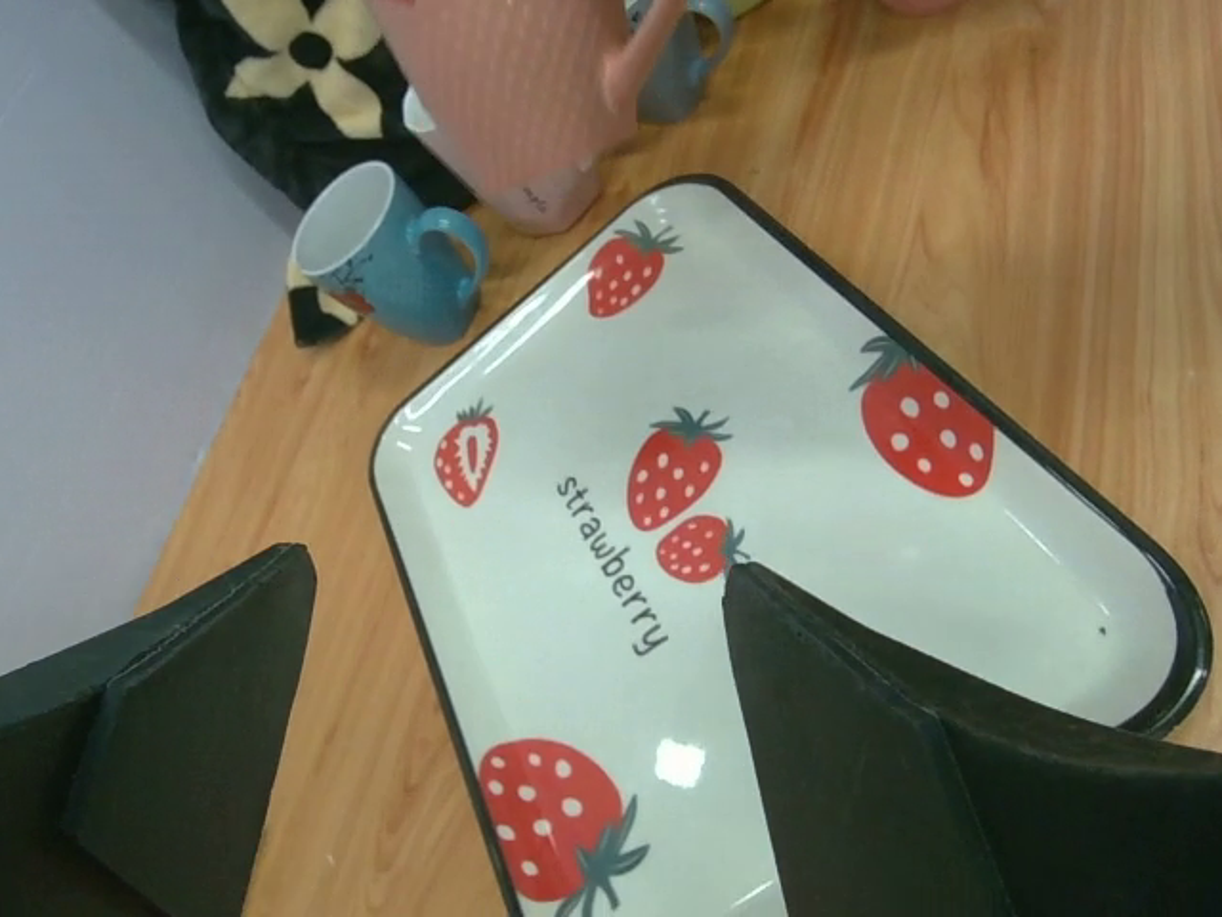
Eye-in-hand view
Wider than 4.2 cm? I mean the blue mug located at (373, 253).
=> Yes
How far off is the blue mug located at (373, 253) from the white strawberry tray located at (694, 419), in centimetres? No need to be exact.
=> 20
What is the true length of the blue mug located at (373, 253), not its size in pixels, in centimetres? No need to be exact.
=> 12
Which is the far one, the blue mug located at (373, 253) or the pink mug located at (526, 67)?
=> blue mug
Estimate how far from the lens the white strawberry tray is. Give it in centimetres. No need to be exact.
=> 40
